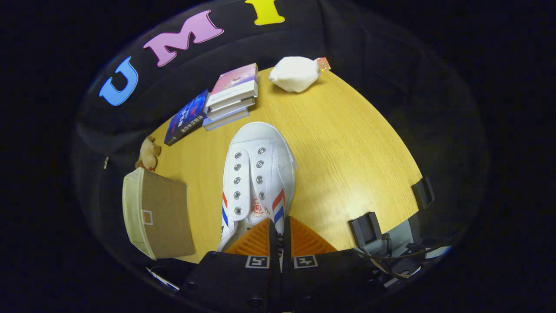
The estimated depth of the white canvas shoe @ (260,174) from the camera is 14.5 centimetres.
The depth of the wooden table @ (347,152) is 29.3 centimetres.
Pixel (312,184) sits 28.4 centimetres from the camera.
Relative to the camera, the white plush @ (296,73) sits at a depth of 33.9 centimetres.
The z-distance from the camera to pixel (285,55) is 58.0 centimetres.
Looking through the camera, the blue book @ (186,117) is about 43.2 centimetres away.
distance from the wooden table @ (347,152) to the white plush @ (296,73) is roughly 29.4 centimetres
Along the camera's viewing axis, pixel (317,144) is 32.3 centimetres out.
